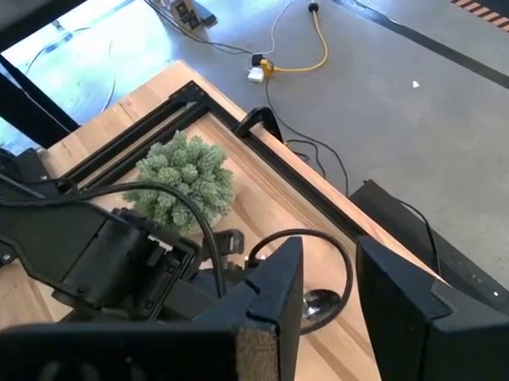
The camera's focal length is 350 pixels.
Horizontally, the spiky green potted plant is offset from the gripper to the left.
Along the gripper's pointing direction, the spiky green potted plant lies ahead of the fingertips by 0.344 metres.
